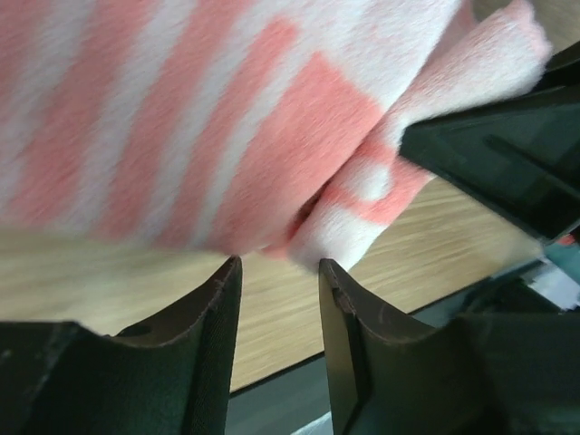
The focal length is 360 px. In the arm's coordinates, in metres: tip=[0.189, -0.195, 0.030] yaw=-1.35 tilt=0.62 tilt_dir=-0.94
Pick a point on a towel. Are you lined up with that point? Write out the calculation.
Towel: at (224, 126)
Going straight down, the gripper lands at: (267, 246)
Gap right in the image ≈ -0.013 m
Gap up in the image ≈ 0.059 m
Image right, in the arm's axes = (cos(yaw), sin(yaw)) = (cos(-1.35), sin(-1.35)) = (0.219, -0.976)
Image up, in the arm's axes = (-sin(yaw), cos(yaw)) = (0.976, 0.219)
Move = gap right × image right + gap up × image up = -0.013 × (0.219, -0.976) + 0.059 × (0.976, 0.219) = (0.055, 0.026) m
Target = tip + move = (0.189, -0.195) + (0.055, 0.026) = (0.244, -0.169) m
Distance to move = √(0.055² + 0.026²) = 0.061 m
Lined up (within 0.02 m)? 0.061 ≥ 0.02, so no
